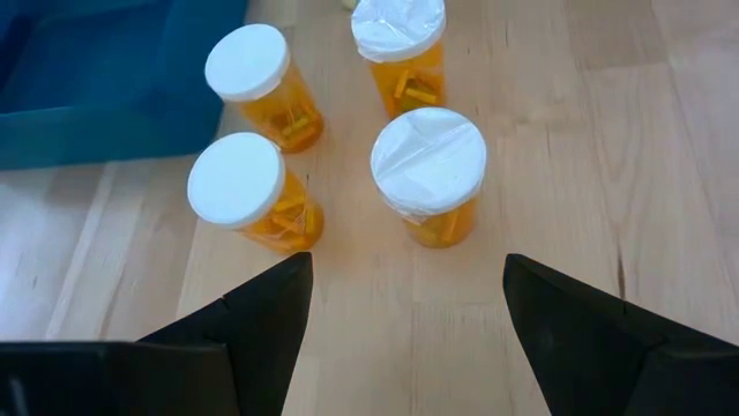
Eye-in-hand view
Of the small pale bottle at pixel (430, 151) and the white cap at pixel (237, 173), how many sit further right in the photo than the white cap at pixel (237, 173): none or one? one
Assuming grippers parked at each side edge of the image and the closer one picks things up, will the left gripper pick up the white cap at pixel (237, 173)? yes
